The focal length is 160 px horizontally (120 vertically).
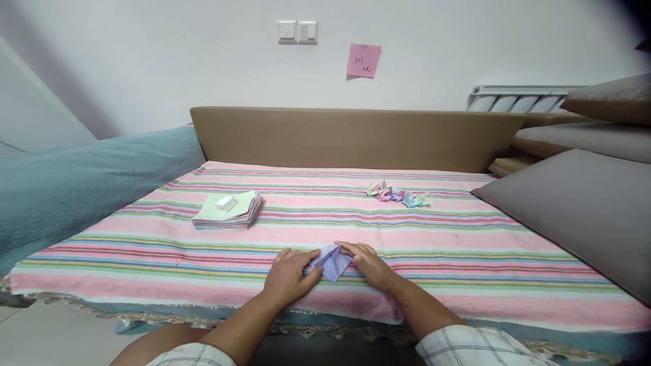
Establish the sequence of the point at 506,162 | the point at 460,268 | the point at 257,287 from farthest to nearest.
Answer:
the point at 506,162 → the point at 460,268 → the point at 257,287

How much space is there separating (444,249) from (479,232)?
0.137 metres

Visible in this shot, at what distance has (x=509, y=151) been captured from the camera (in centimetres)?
79.4

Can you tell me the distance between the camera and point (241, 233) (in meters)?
0.426

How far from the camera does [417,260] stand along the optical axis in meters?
0.367

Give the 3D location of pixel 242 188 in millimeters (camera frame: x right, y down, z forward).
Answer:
(-300, 24, 634)

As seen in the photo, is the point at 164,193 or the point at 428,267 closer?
the point at 428,267

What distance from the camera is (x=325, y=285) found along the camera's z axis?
314mm

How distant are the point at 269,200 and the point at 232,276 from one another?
0.955ft

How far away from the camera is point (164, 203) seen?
0.538 metres

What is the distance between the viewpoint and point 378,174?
0.794 meters

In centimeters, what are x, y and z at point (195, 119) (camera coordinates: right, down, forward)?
(-61.1, -42.3, 80.6)

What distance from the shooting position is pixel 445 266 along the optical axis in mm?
352

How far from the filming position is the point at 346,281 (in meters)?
0.322

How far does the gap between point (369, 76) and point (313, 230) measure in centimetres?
93.3

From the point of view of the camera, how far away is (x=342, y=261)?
1.116ft

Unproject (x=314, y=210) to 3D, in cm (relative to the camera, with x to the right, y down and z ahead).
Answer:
(-1.4, 11.5, 52.0)

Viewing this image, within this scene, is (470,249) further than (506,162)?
No

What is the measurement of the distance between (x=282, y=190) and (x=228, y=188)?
215mm

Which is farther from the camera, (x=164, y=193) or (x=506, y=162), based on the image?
(x=506, y=162)

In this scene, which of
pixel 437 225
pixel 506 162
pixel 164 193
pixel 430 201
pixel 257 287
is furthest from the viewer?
pixel 506 162

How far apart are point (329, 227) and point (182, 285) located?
13.43 inches

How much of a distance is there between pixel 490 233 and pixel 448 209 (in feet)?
0.411
